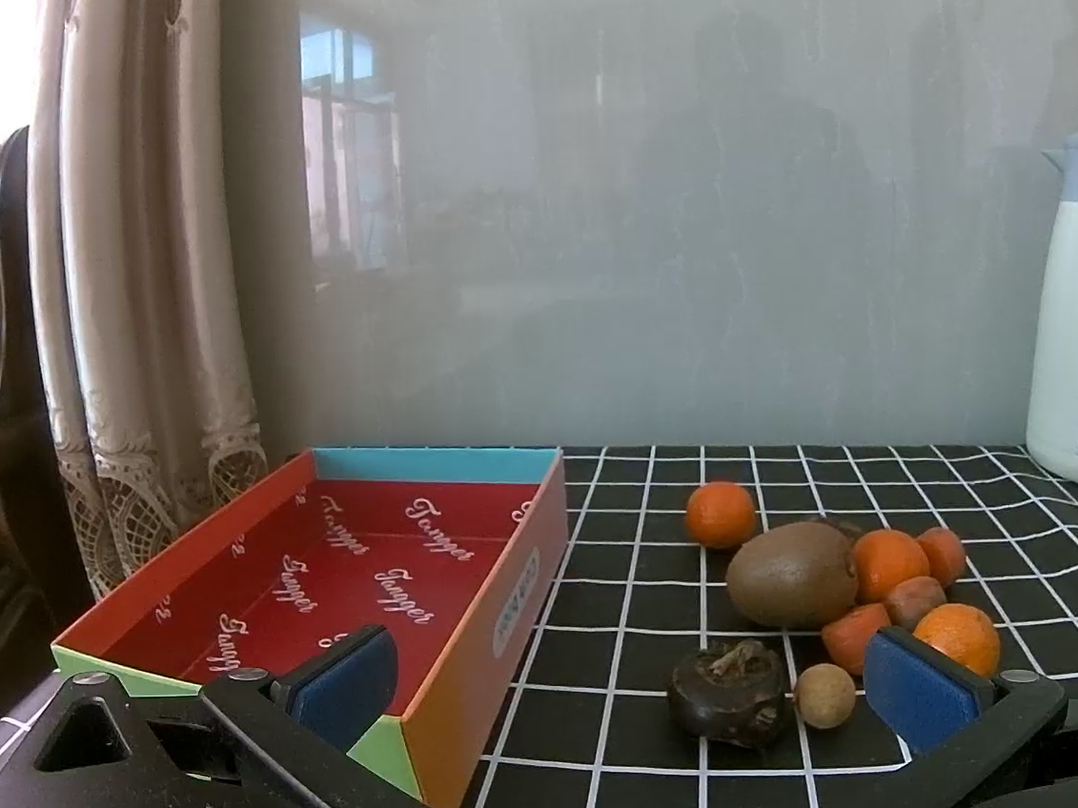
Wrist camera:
Input: From this view, does the dark wrinkled fruit at (731,694) appear wider than 0.03 m?
a: Yes
b: No
Output: a
Input: Which way must the open red box at (330,564) move to reach the dark wrinkled fruit at (731,694), left or right?
a: right
b: left
Output: a
Input: Direction check: does moving the open red box at (330,564) to the small tan longan mean going left or right in the image?
a: left
b: right
Output: b
Input: Would you say the open red box at (330,564) is farther from the viewer than the small tan longan, or closer to the viewer?
a: farther
b: closer
Output: a
